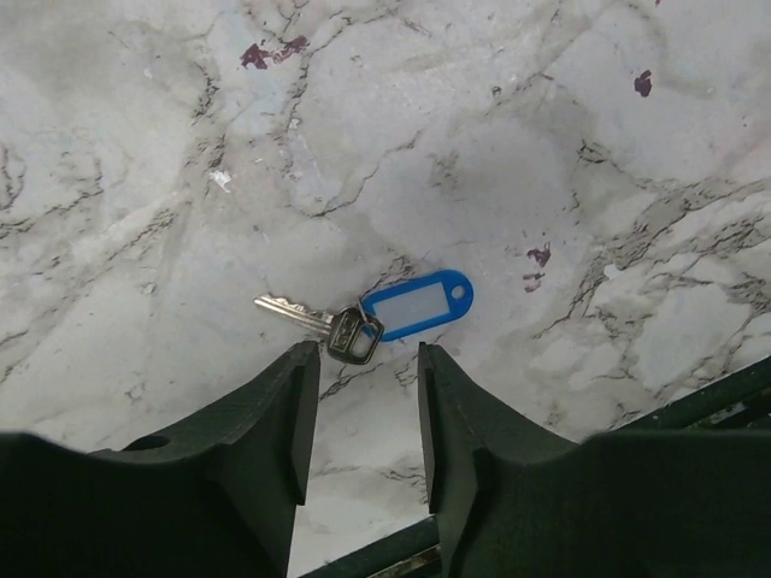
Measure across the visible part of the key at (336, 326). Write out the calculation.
Physical size: about 4.4 cm
Edges: (281, 297), (375, 348)
Size in the image = sqrt((375 - 281)^2 + (348 - 297)^2) = 107 px
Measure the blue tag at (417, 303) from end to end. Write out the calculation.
Physical size: about 4.1 cm
Edges: (378, 317), (471, 286)
Size in the image = sqrt((471 - 378)^2 + (317 - 286)^2) = 98 px
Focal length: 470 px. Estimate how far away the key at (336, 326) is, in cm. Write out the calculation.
Depth = focal length * physical size / size in the image = 470 * 4.4 / 107 = 19.3 cm
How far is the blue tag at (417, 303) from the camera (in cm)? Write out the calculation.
Depth = focal length * physical size / size in the image = 470 * 4.1 / 98 = 19.7 cm
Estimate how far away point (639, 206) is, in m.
0.20
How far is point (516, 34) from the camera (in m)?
0.18
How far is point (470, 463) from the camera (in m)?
0.07
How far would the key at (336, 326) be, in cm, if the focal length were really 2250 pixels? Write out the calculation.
Depth = focal length * physical size / size in the image = 2250 * 4.4 / 107 = 92.5 cm
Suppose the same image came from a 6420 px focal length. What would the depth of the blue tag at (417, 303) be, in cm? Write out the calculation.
Depth = focal length * physical size / size in the image = 6420 * 4.1 / 98 = 268.6 cm
